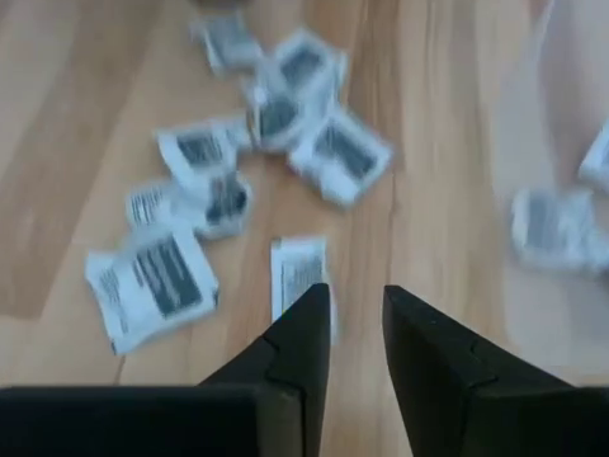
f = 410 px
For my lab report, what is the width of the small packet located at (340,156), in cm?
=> I'd estimate 4.9 cm.
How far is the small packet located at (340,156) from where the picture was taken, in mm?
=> 239 mm, roughly.
